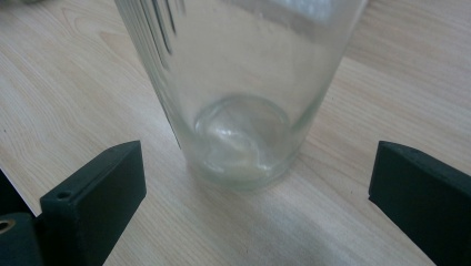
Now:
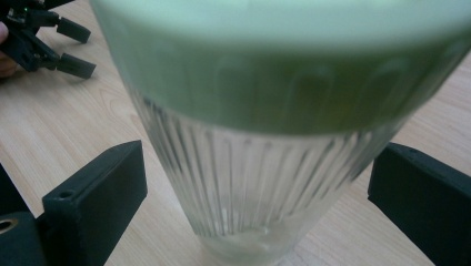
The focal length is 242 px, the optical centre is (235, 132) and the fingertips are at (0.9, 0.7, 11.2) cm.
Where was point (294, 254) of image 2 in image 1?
[300, 164]
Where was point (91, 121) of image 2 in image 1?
[52, 40]
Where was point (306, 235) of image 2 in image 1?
[306, 138]
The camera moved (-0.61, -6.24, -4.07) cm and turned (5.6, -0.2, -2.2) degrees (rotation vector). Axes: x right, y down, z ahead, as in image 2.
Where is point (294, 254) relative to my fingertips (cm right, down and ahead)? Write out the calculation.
Match in image 1: (300, 164)
Lens distortion: small
Without the rotation = (300, 164) rotated by (-5.6, 0.2, 2.2) degrees = (300, 191)
Shift in y = 191 − 254 = -63 px
Pixels from centre = 191 − 132 = 59 px
Depth = (focal length × move down − pixels from centre × move ahead) ÷ shift = (242 × (-6.24) − 59 × (-4.07)) ÷ (-63) = (-1510.08 − (-240.13)) ÷ (-63) = -1269.95 ÷ (-63) = 20.2 cm
Right of the camera = (x − centre x) × depth ÷ focal length = (294 − 235) × 20.2 ÷ 242 = 4.9 cm
Down from the camera = (y − centre y) × depth ÷ focal length = (254 − 132) × 20.2 ÷ 242 = 10.2 cm
From the fingertips = (right, down, depth) − fingertips = (4.9, 10.2, 20.2) − (0.9, 0.7, 11.2) = (4.0, 9.5, 9.0) cm
Would the fingertips close on that exact spot? no
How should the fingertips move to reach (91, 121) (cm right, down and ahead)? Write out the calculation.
Match in image 1: (52, 40)
Lens distortion: small
Without the rotation = (52, 40) rotated by (-5.6, 0.2, 2.2) degrees = (62, 60)
Shift in y = 60 − 121 = -61 px
Pixels from centre = 60 − 132 = -72 px
Depth = (focal length × move down − pixels from centre × move ahead) ÷ shift = (242 × (-6.24) − (-72) × (-4.07)) ÷ (-61) = (-1510.08 − 293.04) ÷ (-61) = -1803.12 ÷ (-61) = 29.6 cm
Right of the camera = (x − centre x) × depth ÷ focal length = (91 − 235) × 29.6 ÷ 242 = -17.6 cm
Down from the camera = (y − centre y) × depth ÷ focal length = (121 − 132) × 29.6 ÷ 242 = -1.3 cm
From the fingertips = (right, down, depth) − fingertips = (-17.6, -1.3, 29.6) − (0.9, 0.7, 11.2) = (-18.5, -2.0, 18.4) cm
Would the fingertips close on that exact spot? no
